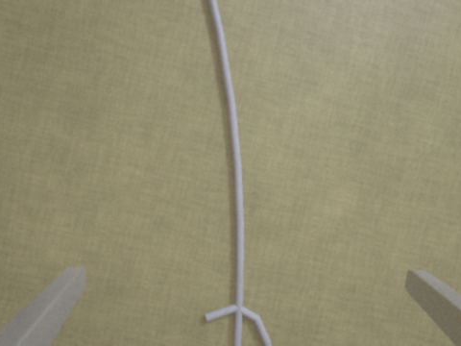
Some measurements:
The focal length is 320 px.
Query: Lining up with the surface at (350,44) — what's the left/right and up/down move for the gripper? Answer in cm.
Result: right by 8 / up by 9
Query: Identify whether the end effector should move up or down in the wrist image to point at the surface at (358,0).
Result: up
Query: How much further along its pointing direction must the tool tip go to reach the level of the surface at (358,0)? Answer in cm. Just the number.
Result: 15
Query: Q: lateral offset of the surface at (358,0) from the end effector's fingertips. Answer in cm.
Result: right by 9
